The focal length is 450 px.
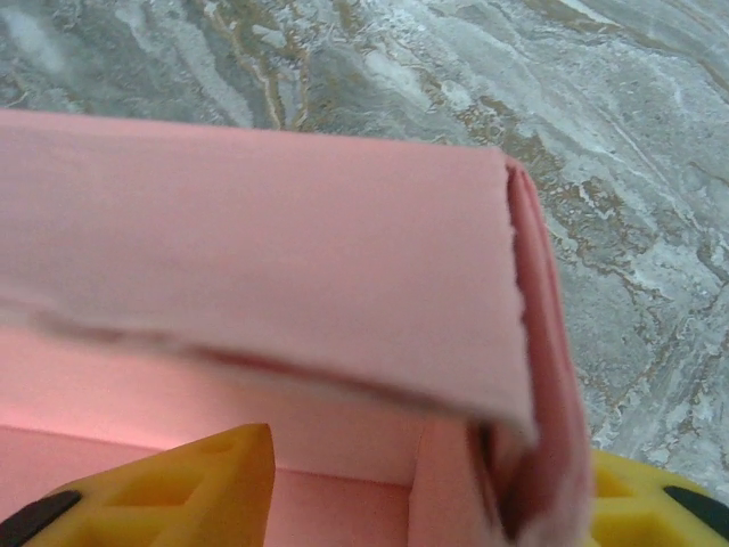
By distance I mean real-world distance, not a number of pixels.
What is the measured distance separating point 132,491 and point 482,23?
25.0 centimetres

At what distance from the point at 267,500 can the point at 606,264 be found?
20.3 centimetres

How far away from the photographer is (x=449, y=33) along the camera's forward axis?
0.23m

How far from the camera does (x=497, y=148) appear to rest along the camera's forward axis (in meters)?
0.22

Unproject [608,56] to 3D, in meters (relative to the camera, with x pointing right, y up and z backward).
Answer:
(0.134, 0.120, -0.244)

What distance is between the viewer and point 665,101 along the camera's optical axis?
0.811 ft

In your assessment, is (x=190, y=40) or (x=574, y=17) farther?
(x=574, y=17)

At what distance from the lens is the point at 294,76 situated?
0.675 feet

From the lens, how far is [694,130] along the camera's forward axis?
0.25 metres

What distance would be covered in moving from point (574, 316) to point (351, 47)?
6.69 inches

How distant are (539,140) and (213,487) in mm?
220

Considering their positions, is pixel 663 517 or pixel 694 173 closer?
pixel 663 517

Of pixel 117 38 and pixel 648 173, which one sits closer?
pixel 117 38

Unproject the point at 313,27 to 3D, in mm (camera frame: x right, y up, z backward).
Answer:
(-25, 117, -211)

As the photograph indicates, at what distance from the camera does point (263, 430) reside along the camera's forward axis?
0.09 meters

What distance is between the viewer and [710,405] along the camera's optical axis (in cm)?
22.6

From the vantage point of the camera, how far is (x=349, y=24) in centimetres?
21.5
